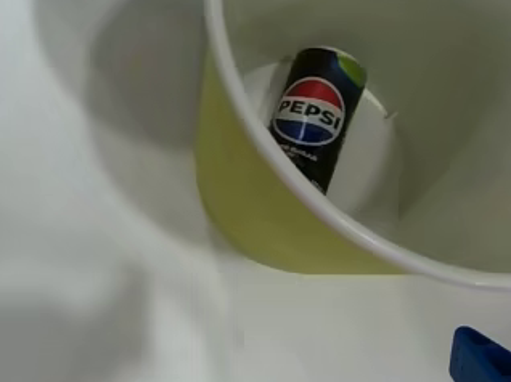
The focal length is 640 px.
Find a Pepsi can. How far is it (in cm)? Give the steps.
Location: (315, 116)
Endpoints: (274, 102), (347, 128)
Size in pixels = √((347 - 274)² + (128 - 102)²) = 77 px
Real size ≈ 5.0 cm
Distance from the camera = focal length · real size / size in pixels = 640 · 5.0 / 77 = 41.6 cm
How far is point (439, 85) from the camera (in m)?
0.407
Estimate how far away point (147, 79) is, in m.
0.445
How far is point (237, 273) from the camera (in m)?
0.423
